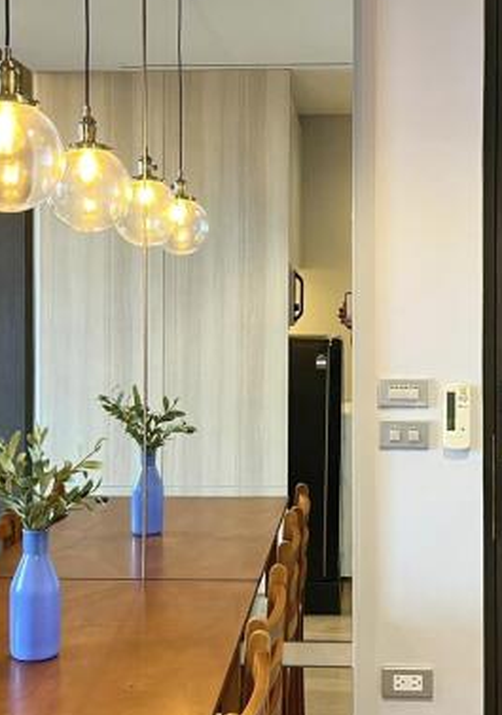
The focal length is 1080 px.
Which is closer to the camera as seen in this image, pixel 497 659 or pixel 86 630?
pixel 86 630

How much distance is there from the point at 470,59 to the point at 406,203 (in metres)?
0.40

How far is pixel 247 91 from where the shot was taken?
286 cm

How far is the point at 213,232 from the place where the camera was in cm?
290

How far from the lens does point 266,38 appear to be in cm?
283

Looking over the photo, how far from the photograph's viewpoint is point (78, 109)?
2850 mm

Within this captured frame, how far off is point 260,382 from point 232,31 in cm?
94

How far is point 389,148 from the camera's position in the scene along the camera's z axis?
274 cm

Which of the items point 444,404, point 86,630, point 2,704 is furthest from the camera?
point 444,404

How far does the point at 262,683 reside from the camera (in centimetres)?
174

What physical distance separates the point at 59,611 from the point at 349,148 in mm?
1373

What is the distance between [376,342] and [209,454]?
54 centimetres

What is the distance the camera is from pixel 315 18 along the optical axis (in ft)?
9.09

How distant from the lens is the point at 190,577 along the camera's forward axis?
2.55m

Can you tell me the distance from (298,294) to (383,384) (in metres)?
0.33

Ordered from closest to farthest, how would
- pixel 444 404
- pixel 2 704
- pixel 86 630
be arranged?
pixel 2 704
pixel 86 630
pixel 444 404

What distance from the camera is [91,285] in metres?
2.90

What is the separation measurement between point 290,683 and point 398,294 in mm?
1039

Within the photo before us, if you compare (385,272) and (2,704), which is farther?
(385,272)

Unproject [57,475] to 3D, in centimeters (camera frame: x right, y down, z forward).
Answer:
(-35, 21, 197)

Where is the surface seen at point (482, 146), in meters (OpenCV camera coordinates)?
(0.59, -0.53, 2.71)

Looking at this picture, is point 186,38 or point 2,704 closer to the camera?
point 2,704

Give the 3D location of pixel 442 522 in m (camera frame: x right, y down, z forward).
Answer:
(0.49, 0.42, 2.75)
